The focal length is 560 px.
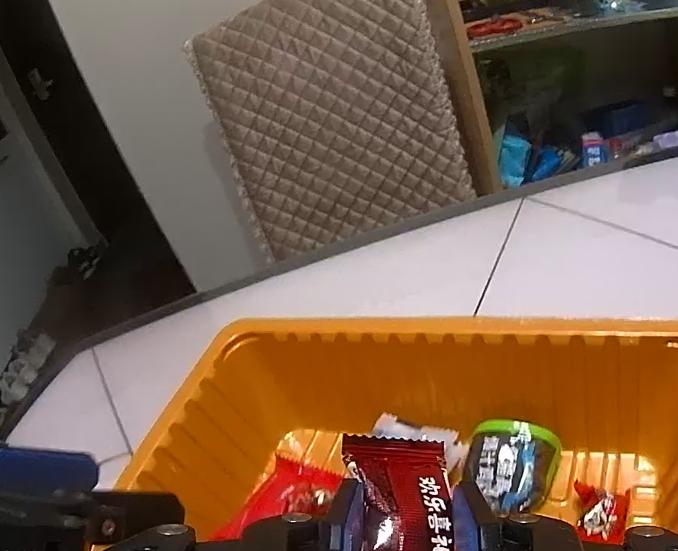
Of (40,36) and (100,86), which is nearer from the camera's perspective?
(100,86)

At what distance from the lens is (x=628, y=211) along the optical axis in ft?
1.346

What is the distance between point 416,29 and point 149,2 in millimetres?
601

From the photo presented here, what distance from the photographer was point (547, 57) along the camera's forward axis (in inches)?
45.70

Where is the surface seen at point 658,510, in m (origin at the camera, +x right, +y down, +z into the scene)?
(0.141, 0.102, 0.207)

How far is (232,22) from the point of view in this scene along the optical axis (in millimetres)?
950

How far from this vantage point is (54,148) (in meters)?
2.837

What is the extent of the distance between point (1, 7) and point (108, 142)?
3.427 feet

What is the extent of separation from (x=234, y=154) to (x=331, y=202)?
210 mm

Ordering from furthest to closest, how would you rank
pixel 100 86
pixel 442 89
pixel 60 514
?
pixel 100 86 > pixel 442 89 > pixel 60 514

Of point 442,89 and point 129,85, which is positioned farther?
point 129,85

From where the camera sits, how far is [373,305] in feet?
1.385

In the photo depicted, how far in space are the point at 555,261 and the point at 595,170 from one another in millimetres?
147

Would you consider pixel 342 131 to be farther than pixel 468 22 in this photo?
Yes

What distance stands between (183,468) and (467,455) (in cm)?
14.9

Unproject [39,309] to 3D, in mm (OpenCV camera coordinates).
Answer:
(-1498, 119, 2545)

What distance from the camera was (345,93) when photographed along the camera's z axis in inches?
39.40

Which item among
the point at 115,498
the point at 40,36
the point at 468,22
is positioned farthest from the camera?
the point at 40,36

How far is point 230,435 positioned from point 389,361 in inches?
4.03

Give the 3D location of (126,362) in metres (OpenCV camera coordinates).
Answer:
(-0.195, 0.074, 0.489)

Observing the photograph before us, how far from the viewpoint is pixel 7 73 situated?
2.553 m

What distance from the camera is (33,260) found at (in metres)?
2.608

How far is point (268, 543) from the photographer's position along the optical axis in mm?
82
